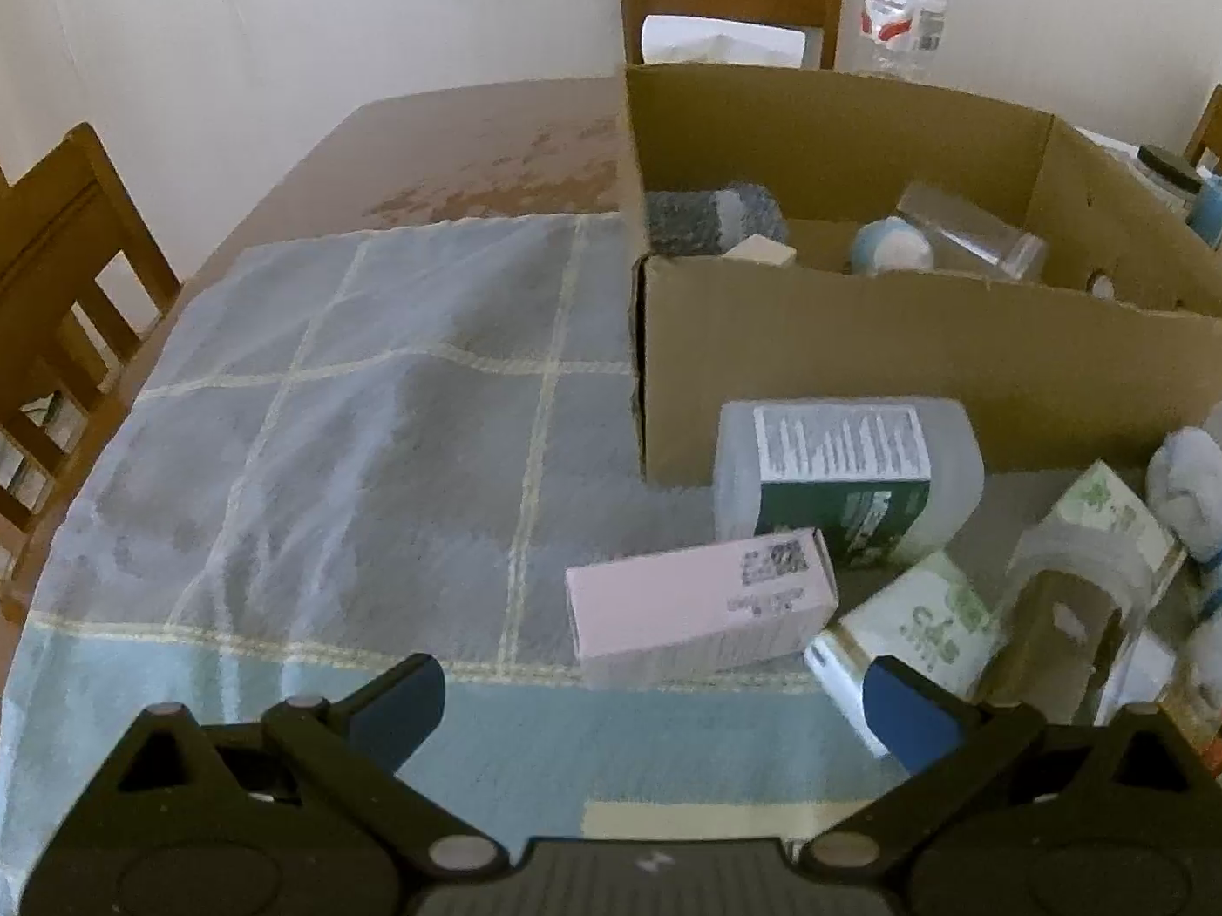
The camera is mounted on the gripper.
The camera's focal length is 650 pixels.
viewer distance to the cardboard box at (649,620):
18.3 centimetres.
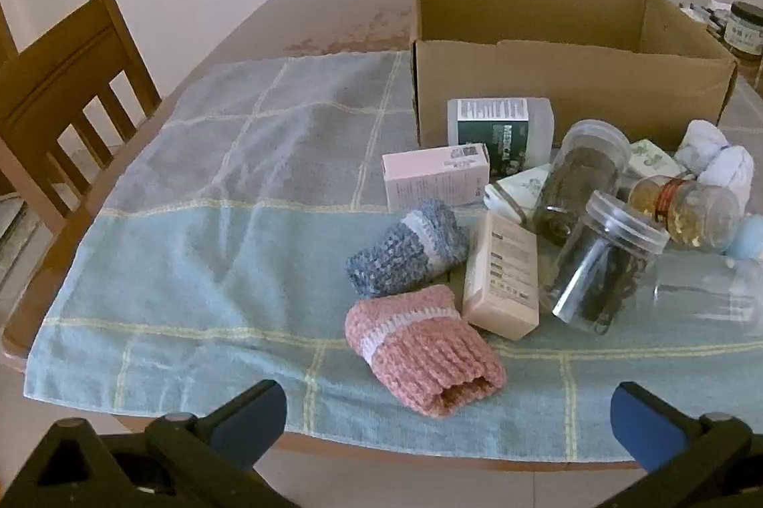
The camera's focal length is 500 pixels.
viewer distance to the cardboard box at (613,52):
35.6 centimetres.
